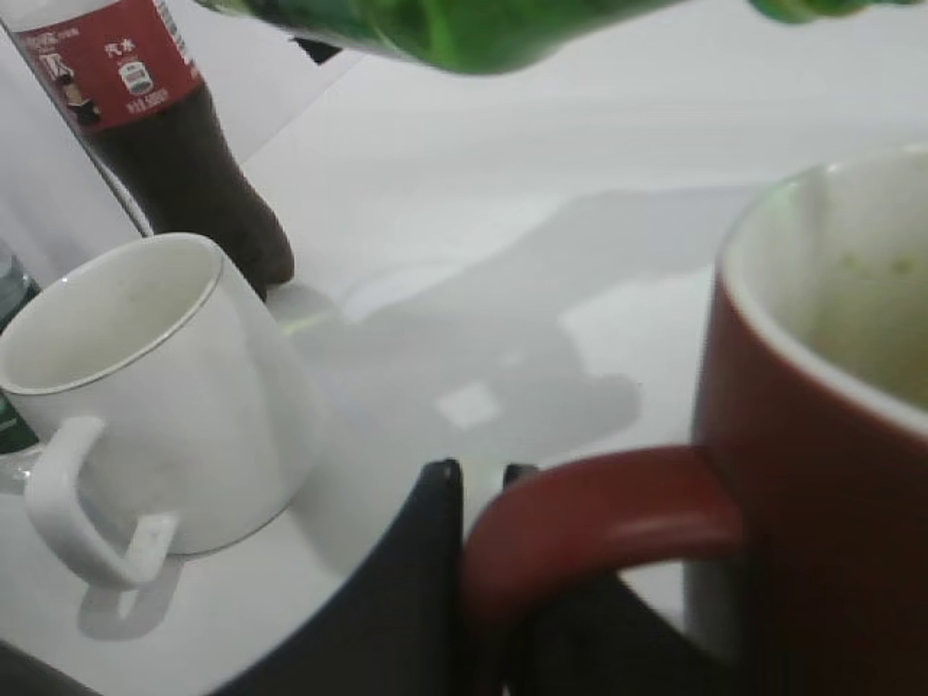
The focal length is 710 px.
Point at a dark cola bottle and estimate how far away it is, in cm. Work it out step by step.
Pixel: (160, 131)
Edge pixels: (100, 170), (212, 97)
Size in pixels = sqrt((212 - 100)**2 + (170 - 97)**2) = 134 px
True size ~ 6.4 cm
Depth = focal length * true size / size in pixels = 710 * 6.4 / 134 = 33.9 cm
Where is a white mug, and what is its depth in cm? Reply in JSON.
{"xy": [145, 392], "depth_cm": 22.5}
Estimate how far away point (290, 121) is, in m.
0.594
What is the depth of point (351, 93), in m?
0.601
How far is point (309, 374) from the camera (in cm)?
30.0
